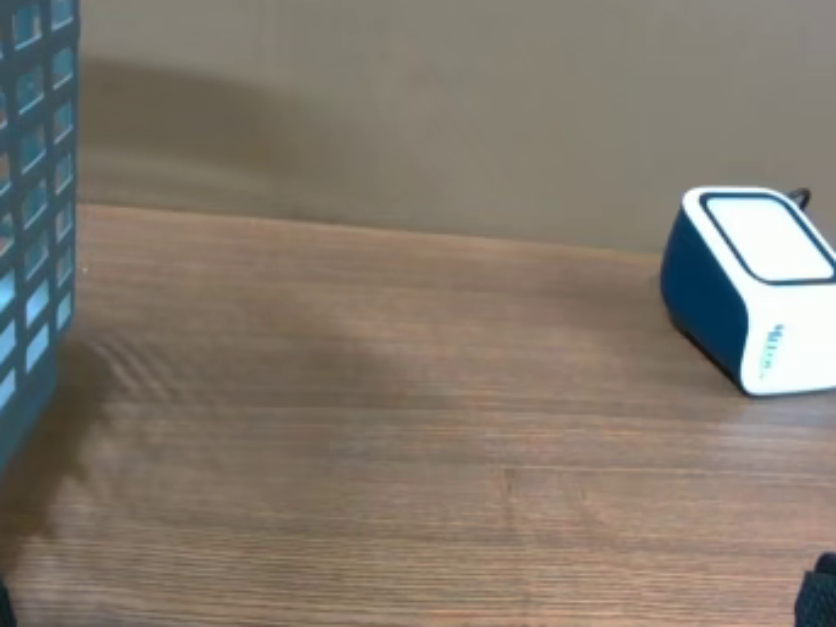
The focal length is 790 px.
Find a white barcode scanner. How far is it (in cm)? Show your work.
Pixel: (761, 291)
Opposite edges: (703, 349), (817, 235)
Apparent span = √((817 − 703)² + (349 − 235)²) = 161 px
Actual span ≈ 9.9 cm
Depth = focal length × actual span ÷ apparent span = 790 × 9.9 ÷ 161 = 48.6 cm
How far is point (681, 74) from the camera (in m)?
0.574
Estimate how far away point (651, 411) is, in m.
0.447
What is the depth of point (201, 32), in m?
0.552
